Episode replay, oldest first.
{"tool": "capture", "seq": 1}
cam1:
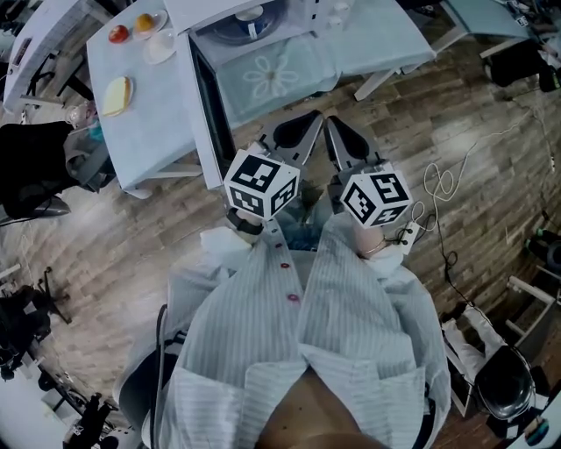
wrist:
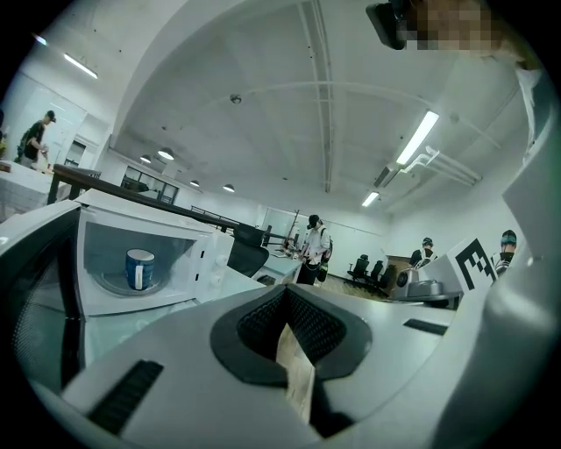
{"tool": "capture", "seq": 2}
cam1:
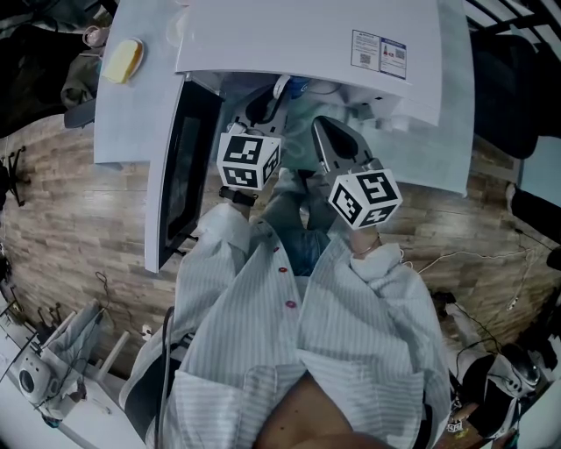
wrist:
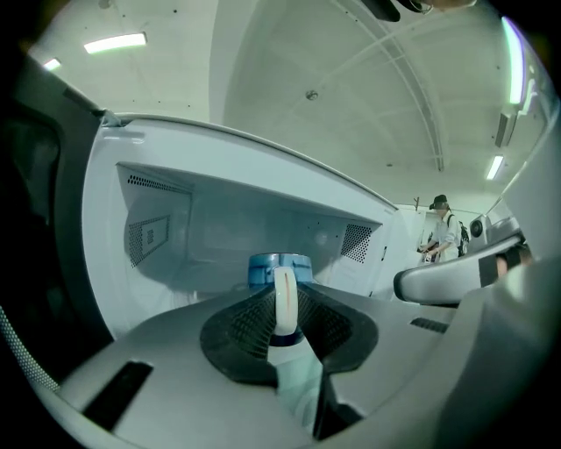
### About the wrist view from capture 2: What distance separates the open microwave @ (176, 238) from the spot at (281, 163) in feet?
~0.9 feet

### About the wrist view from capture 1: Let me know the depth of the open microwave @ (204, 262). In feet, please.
~1.2 feet

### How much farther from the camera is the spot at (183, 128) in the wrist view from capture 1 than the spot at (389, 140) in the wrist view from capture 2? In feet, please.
1.3 feet

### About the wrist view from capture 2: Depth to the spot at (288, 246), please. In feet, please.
~1.3 feet

